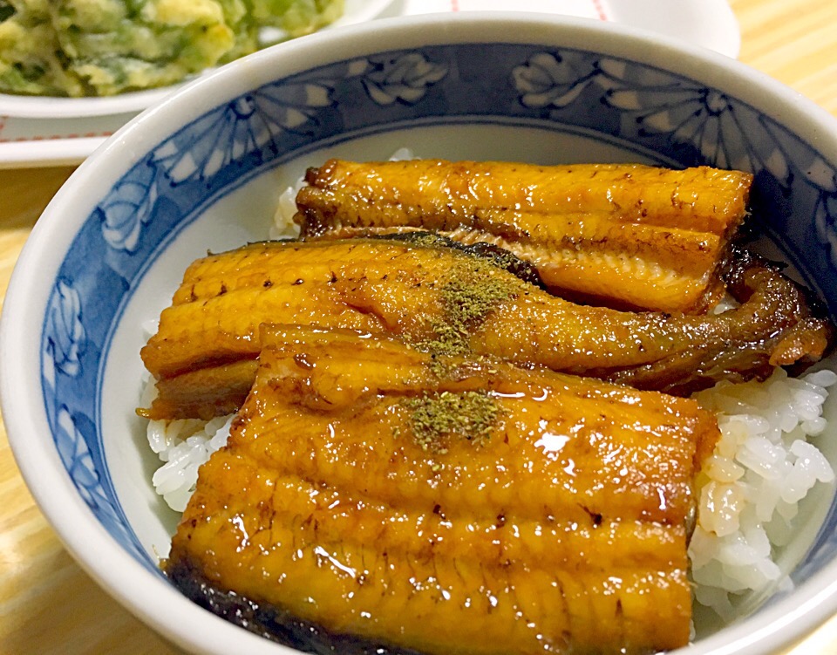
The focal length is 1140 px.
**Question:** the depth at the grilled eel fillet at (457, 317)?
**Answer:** 20.1 cm.

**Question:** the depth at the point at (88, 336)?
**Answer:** 20.9 cm.

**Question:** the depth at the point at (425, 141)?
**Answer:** 25.7 cm.

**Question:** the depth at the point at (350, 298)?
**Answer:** 20.7 cm.

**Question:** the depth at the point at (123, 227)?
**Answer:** 22.0 cm.

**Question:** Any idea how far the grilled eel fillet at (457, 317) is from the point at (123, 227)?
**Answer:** 6.8 cm.

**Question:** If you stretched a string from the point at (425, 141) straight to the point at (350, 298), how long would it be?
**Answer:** 6.3 cm.

